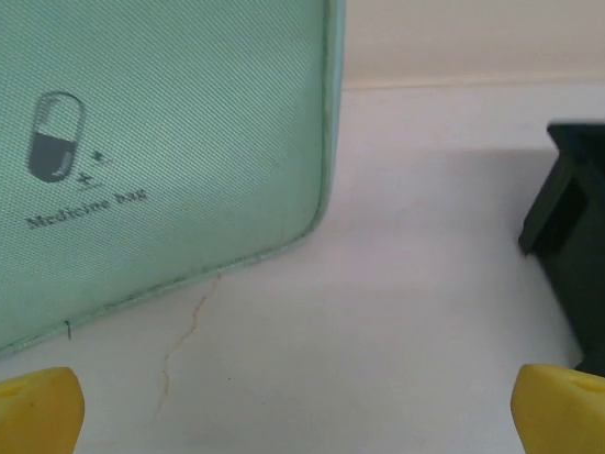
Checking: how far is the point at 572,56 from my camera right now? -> 44.4 centimeters
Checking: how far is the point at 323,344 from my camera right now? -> 24.6 centimeters
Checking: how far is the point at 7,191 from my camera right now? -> 17.7 centimeters
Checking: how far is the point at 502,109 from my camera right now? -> 41.2 centimeters
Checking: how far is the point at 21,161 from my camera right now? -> 17.3 centimeters
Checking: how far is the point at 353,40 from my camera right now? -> 41.9 centimeters
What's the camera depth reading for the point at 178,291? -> 27.1 centimeters
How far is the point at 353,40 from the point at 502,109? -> 15.6 centimeters
